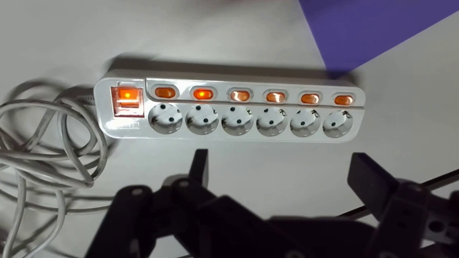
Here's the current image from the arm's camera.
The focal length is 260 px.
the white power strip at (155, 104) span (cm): 31.2
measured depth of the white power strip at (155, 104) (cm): 29.4
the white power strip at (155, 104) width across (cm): 7.7
